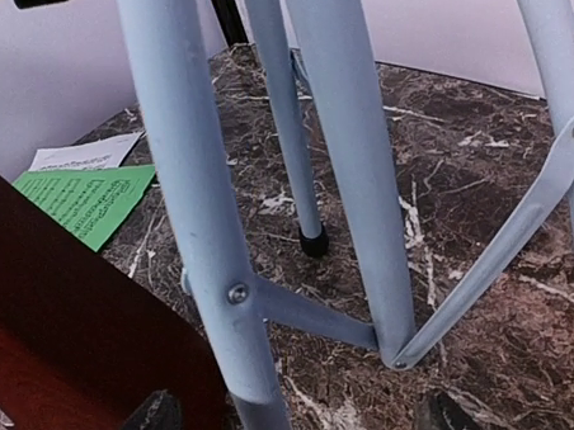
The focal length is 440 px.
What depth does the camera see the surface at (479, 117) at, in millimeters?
364

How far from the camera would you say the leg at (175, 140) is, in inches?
2.8

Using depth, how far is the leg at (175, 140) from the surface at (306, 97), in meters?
0.425

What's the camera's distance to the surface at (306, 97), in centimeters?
47.7

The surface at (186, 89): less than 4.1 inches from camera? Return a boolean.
True

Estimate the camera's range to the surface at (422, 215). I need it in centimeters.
29.9

